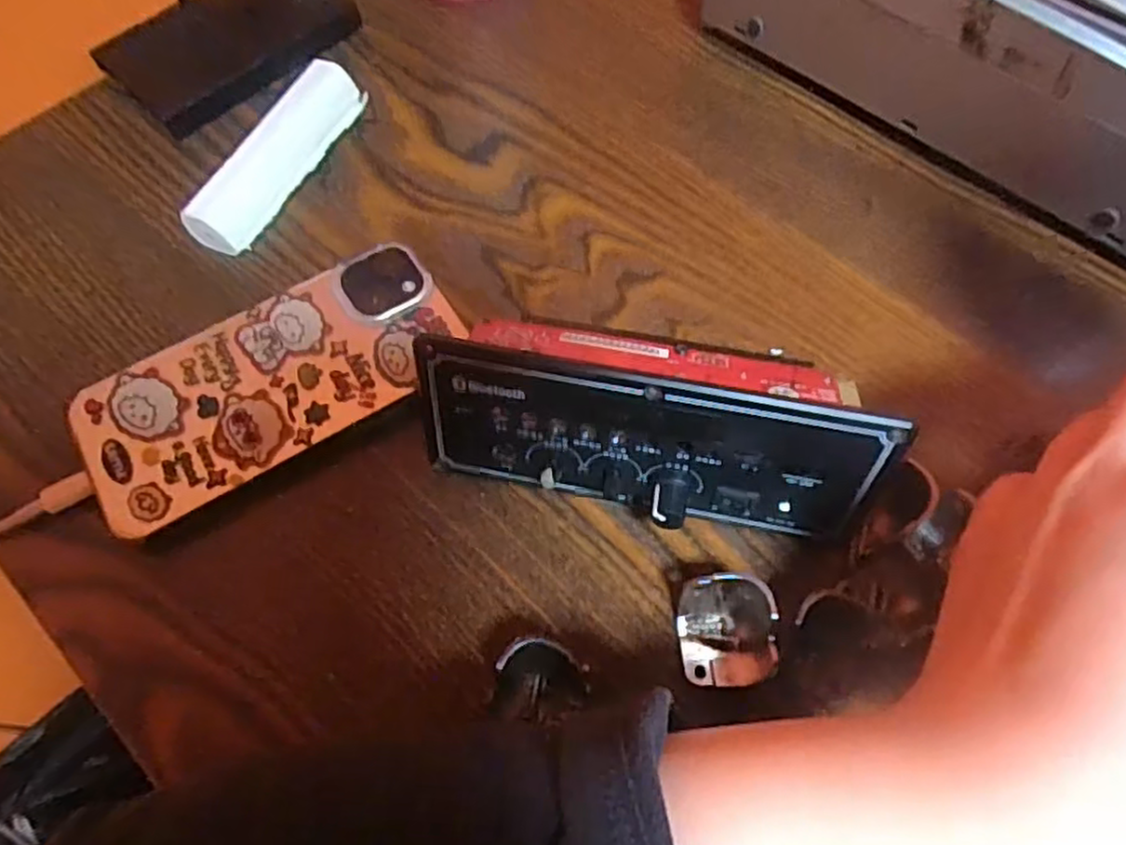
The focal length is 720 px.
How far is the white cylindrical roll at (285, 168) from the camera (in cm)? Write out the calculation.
Endpoints: (348, 74), (203, 244)
Actual span ≈ 9.8 cm
Apparent span = √((348 - 203)² + (244 - 74)²) = 223 px
Distance from the camera = focal length × actual span / apparent span = 720 × 9.8 / 223 = 31.6 cm
